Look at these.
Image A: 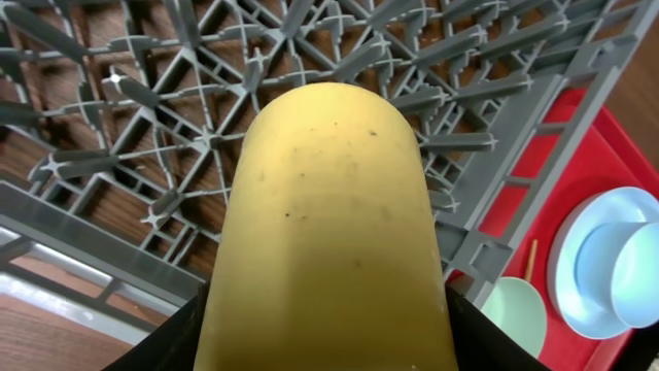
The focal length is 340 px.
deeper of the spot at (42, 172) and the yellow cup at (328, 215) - The spot at (42, 172)
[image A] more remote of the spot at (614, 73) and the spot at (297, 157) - The spot at (614, 73)
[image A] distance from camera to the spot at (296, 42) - 26.4 cm
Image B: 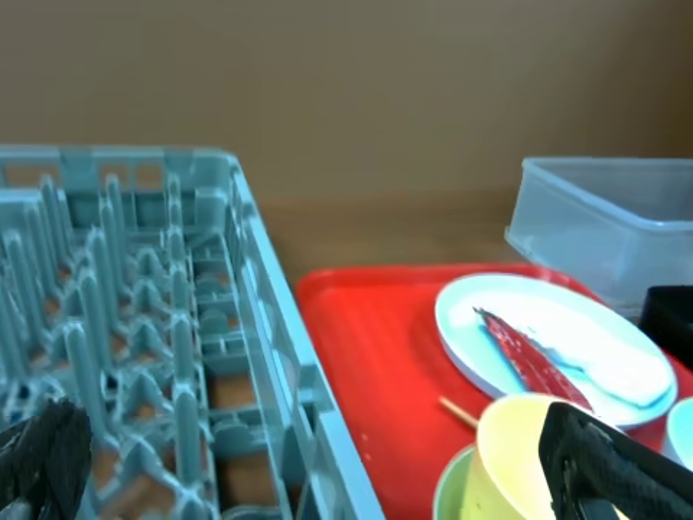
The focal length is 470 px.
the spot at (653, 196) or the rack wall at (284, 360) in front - The rack wall at (284, 360)
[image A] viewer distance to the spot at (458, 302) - 9.1 cm
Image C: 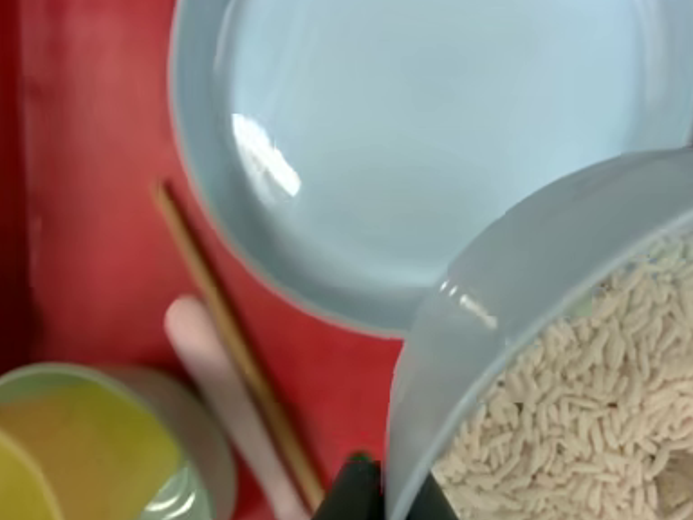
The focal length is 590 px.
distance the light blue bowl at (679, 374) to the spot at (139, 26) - 23.6 cm
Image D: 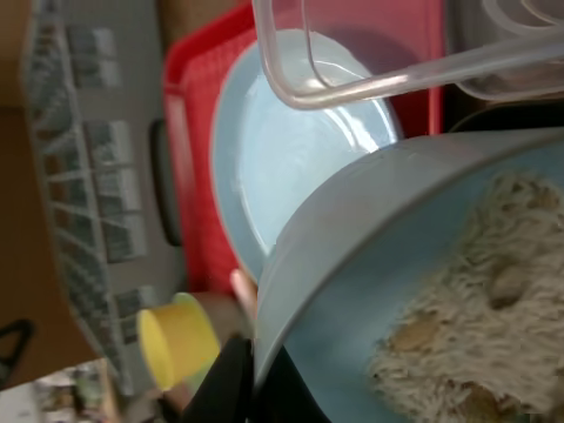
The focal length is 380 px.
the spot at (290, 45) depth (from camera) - 23.0 cm
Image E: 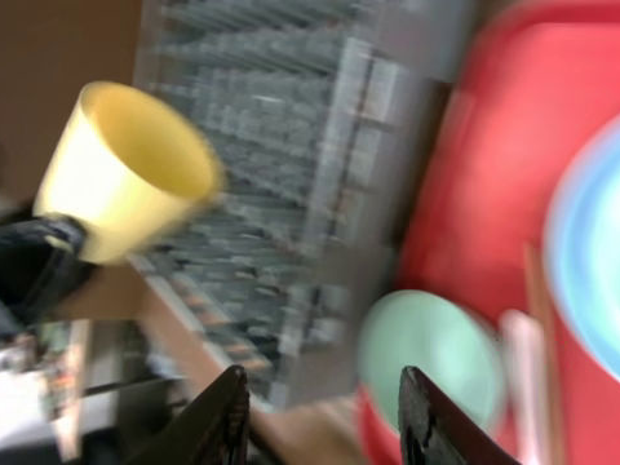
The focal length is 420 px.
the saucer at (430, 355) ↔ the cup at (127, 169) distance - 28.0 cm
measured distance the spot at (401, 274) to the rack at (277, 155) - 22.7 cm
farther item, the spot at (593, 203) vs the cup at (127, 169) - The spot at (593, 203)
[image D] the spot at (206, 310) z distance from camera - 33.5 cm
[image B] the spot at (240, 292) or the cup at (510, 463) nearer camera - The cup at (510, 463)
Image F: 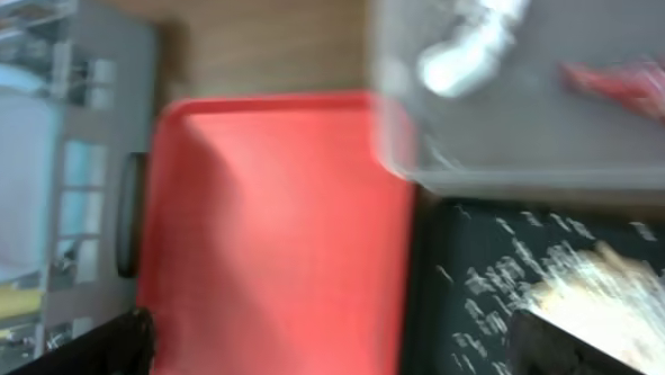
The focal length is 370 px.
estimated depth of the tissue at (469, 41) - 29.0 cm
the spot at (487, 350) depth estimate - 29.1 cm
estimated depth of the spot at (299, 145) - 36.8 cm
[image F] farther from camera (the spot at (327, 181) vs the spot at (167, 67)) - The spot at (167, 67)
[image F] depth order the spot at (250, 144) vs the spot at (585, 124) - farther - The spot at (250, 144)
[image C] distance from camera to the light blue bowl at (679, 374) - 11.5 cm
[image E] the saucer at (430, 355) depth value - 35.5 cm
